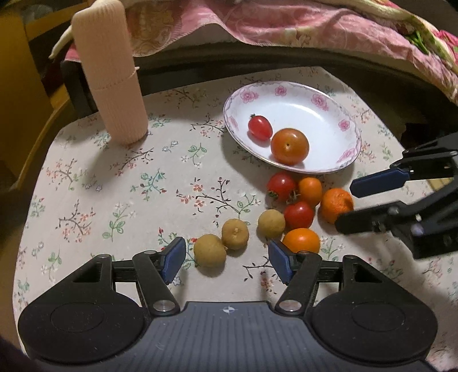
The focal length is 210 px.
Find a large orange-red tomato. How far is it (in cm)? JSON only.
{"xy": [289, 146], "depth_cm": 21.3}
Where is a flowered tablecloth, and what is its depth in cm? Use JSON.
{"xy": [114, 186], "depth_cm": 22.6}
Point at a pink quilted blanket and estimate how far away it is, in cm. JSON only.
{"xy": [286, 23], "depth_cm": 25.2}
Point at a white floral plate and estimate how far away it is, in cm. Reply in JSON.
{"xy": [315, 94], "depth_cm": 28.9}
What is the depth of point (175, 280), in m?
0.174
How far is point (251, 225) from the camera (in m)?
0.207
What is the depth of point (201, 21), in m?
0.204
